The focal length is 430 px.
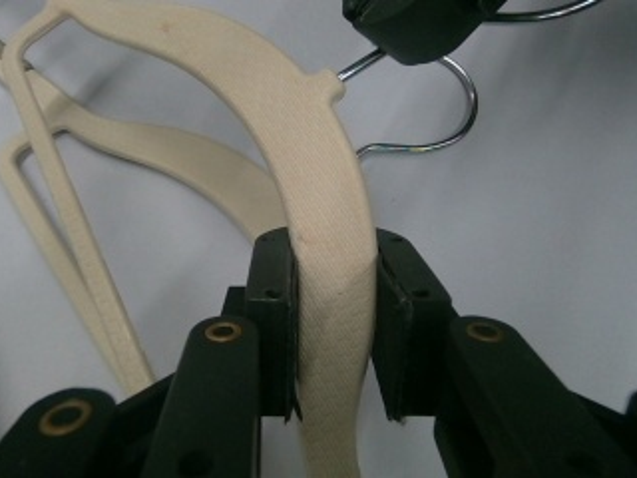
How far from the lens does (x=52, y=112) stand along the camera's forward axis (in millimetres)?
141

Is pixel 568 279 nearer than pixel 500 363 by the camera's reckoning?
No

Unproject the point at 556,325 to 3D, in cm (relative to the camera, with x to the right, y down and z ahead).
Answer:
(6.6, 2.4, 12.7)

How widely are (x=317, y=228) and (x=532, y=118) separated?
107mm

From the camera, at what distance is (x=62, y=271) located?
0.400 ft

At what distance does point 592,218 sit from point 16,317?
17.5 centimetres

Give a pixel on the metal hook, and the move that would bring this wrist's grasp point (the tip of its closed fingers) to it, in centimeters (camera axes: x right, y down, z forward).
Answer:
[472,102], offset (5.3, -5.4, 3.9)

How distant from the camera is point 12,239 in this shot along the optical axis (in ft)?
0.412

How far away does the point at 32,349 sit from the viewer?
4.51 inches

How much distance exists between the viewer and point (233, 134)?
0.471 feet

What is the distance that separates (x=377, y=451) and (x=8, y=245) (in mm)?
122

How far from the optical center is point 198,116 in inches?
5.73

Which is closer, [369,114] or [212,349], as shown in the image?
[212,349]

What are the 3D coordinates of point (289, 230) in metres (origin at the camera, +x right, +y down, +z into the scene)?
(-0.006, -0.002, 0.085)

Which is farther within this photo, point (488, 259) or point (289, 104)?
point (488, 259)

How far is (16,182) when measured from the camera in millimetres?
131

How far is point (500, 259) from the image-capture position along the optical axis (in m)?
0.133

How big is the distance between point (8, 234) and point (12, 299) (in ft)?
0.071
